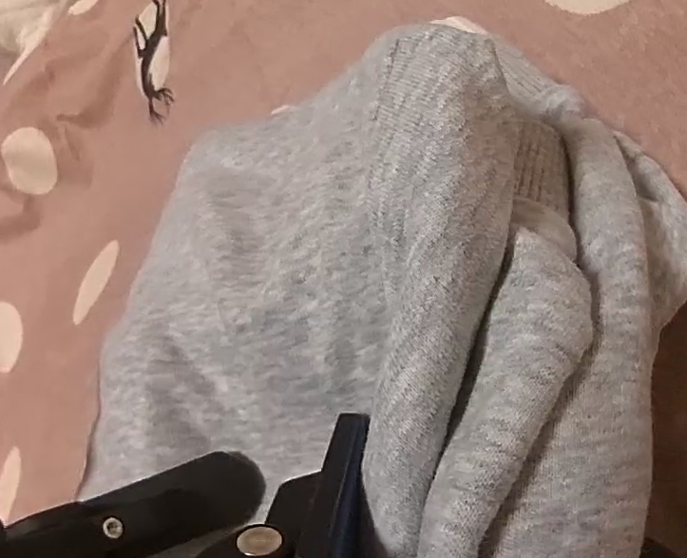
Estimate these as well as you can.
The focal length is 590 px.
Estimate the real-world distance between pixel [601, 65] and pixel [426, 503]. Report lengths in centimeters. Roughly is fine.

16 centimeters

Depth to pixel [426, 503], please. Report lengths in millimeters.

86 millimeters

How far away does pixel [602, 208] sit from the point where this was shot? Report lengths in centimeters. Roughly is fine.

11 centimeters

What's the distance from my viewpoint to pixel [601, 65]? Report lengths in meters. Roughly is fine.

0.18 meters

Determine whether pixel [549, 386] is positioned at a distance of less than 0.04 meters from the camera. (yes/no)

no

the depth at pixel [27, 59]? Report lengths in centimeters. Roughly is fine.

50 centimeters

